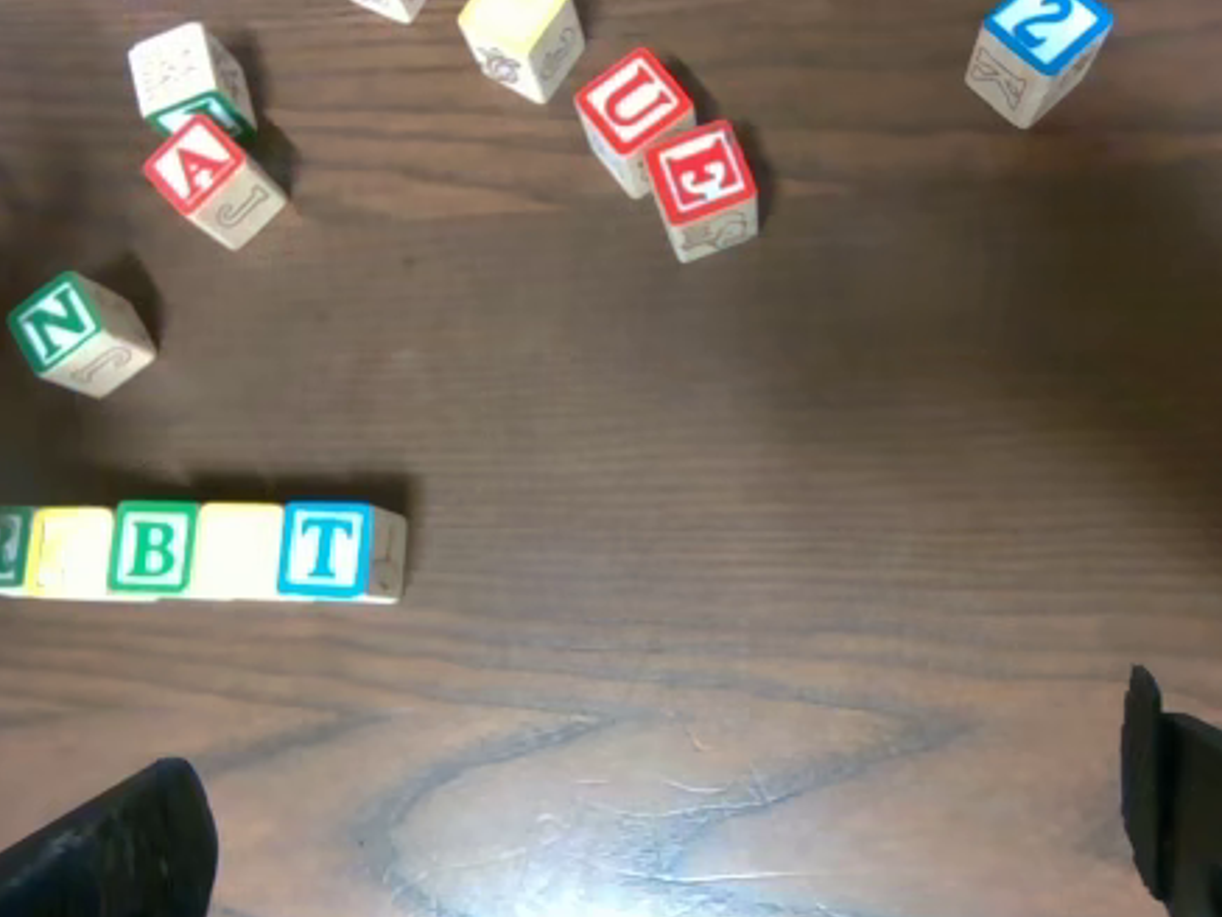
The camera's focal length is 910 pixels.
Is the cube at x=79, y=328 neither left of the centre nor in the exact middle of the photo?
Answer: no
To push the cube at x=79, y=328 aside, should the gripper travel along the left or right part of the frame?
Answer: left
